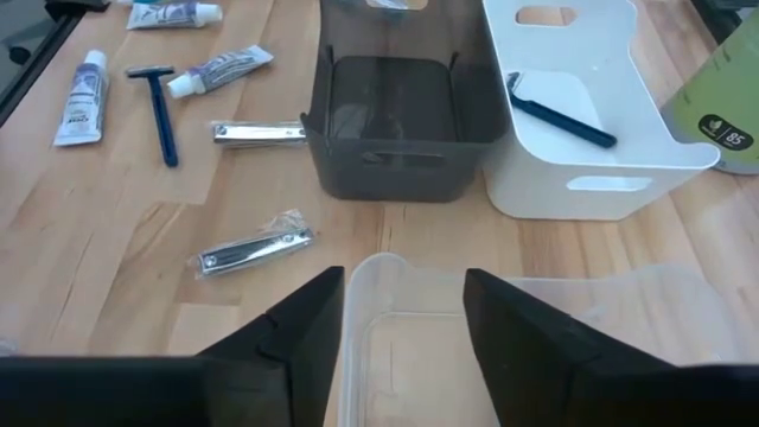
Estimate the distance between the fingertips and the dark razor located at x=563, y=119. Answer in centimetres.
Around 31.3 cm to the dark razor located at x=563, y=119.
